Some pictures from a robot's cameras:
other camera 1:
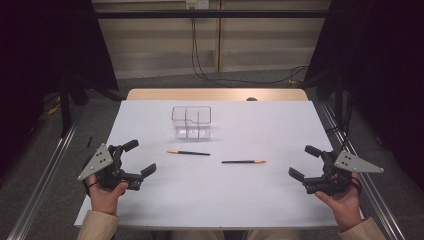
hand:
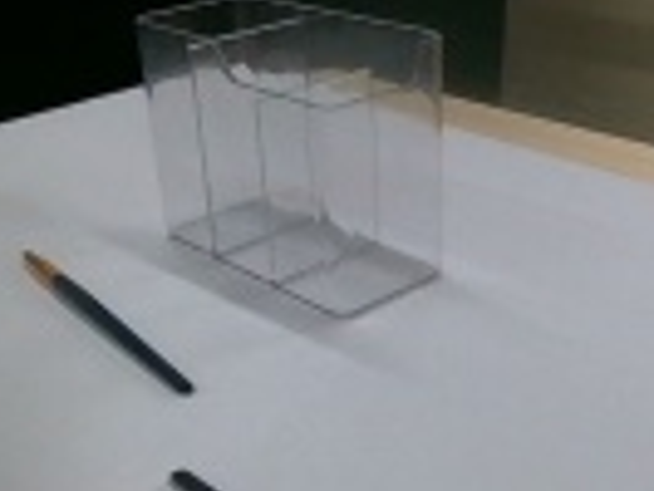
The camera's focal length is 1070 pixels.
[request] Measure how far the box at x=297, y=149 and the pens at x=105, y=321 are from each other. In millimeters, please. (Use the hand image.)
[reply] Straight-line distance, the box at x=297, y=149 to the pens at x=105, y=321: 101 millimetres.
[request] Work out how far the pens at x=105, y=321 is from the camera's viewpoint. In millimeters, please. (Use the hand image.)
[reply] Along the camera's viewing axis, the pens at x=105, y=321 is 417 millimetres out.
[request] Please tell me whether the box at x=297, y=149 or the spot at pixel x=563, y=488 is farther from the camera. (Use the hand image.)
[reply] Of the box at x=297, y=149 and the spot at pixel x=563, y=488, the one sitting further away is the box at x=297, y=149.
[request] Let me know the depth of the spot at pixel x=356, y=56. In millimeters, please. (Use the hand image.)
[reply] The spot at pixel x=356, y=56 appears at a camera distance of 436 millimetres.
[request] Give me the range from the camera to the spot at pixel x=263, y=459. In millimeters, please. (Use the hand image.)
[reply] From where the picture was taken, the spot at pixel x=263, y=459 is about 334 millimetres away.
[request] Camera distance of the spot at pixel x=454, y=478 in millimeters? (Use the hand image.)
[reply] From the lens, the spot at pixel x=454, y=478 is about 317 millimetres away.
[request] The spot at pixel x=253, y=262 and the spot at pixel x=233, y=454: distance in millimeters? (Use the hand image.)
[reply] Taking depth into account, the spot at pixel x=253, y=262 and the spot at pixel x=233, y=454 are 125 millimetres apart.
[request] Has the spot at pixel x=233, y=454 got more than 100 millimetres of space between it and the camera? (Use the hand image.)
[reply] Yes.
